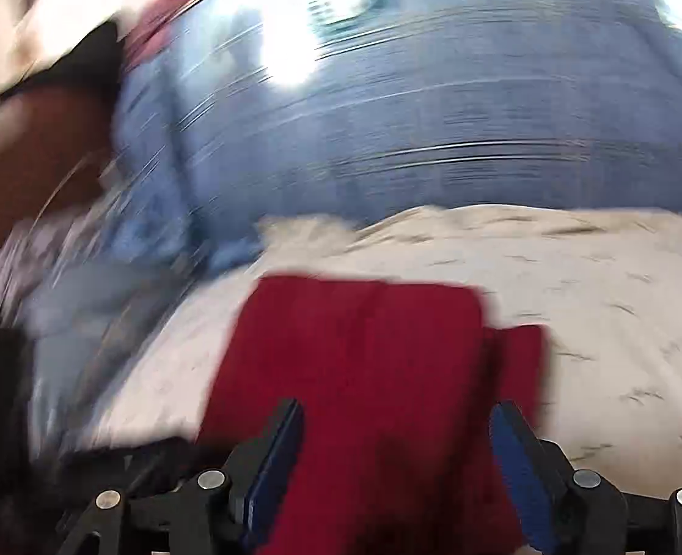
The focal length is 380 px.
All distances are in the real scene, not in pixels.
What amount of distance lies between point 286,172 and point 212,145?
0.141 m

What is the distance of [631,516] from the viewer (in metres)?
0.050

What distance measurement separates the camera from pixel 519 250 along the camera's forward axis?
311 millimetres

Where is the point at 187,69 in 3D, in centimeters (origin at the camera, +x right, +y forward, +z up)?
(-24.7, 48.9, 32.3)

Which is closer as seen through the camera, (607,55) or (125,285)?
(607,55)

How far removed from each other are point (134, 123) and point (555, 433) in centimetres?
71.7

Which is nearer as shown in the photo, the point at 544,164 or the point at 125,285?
the point at 544,164

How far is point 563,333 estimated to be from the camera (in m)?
0.213

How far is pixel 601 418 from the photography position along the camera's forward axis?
15.4cm

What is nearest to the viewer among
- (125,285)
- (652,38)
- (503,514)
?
(503,514)

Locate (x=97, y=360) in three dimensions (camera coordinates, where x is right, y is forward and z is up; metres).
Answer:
(-0.346, 0.439, -0.106)

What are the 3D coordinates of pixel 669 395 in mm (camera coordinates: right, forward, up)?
(185, 145, -65)

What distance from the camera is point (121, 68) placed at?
1.729 feet

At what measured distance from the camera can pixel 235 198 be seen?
1.763ft

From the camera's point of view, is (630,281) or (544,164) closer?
(630,281)

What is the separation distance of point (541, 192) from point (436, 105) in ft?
0.473

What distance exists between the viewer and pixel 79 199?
61.1cm

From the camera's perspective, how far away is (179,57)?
1.587 feet

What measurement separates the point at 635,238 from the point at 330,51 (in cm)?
38.6

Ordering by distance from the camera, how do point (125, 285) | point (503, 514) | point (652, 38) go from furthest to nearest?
point (125, 285) > point (652, 38) > point (503, 514)

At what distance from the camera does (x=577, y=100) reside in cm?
28.2

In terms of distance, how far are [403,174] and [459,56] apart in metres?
0.151

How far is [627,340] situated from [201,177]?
1.893ft
